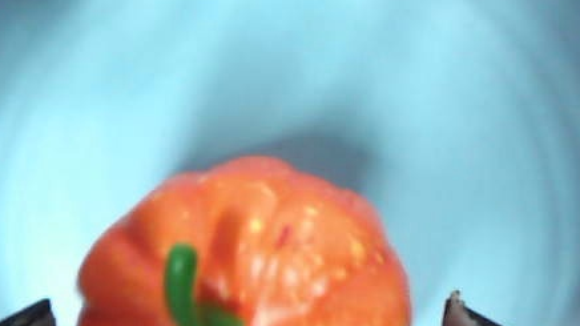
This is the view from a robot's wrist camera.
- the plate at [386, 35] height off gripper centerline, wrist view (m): up: 0.055
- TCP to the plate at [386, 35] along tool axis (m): 0.056
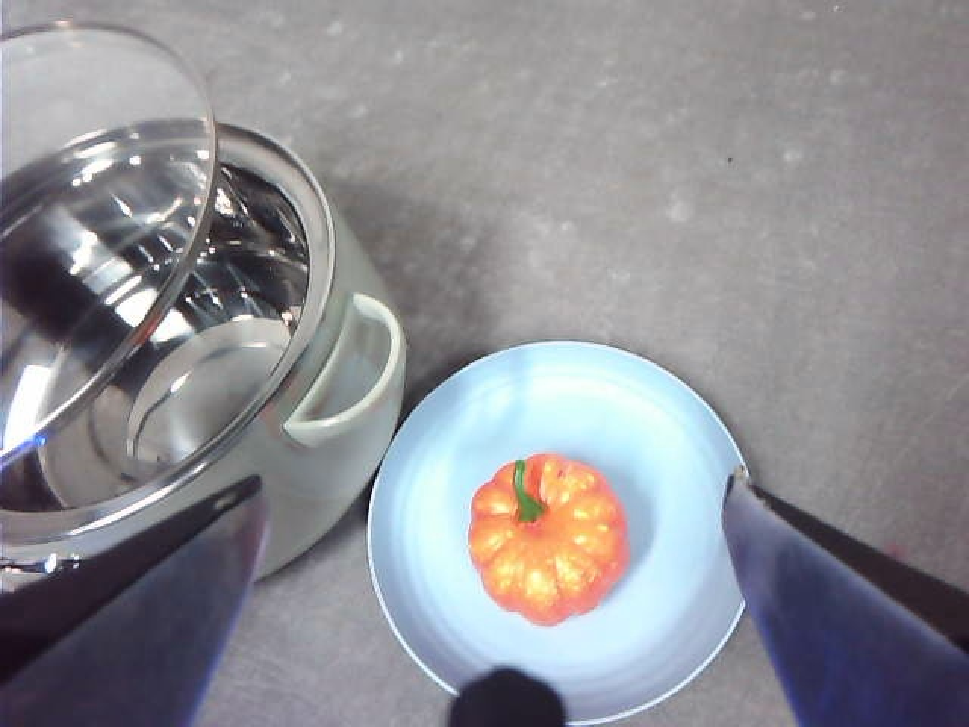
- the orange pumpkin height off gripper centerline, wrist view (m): down: 0.117
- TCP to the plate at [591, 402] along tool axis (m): 0.245
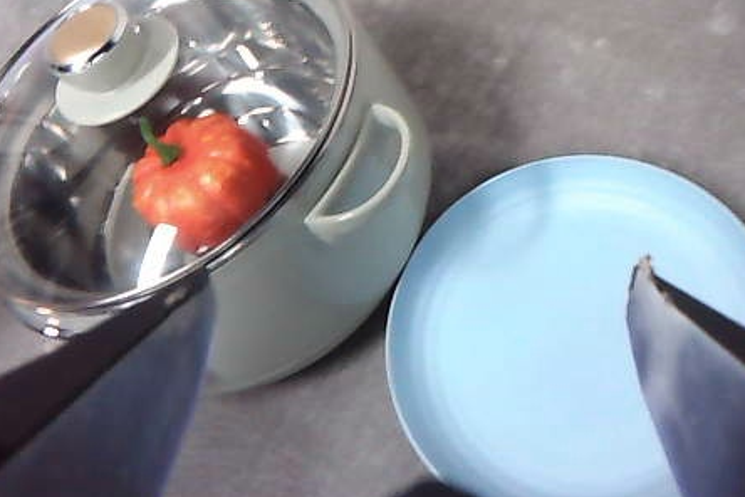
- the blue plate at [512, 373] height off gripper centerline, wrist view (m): down: 0.187
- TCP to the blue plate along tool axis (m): 0.212
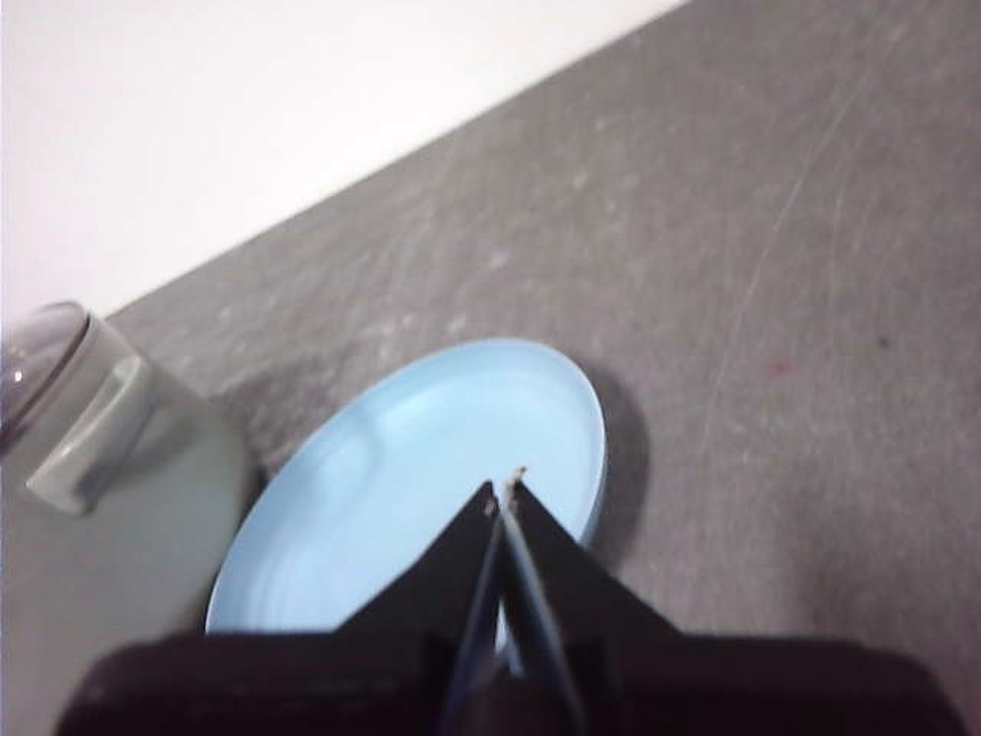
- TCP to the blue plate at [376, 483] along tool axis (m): 0.197
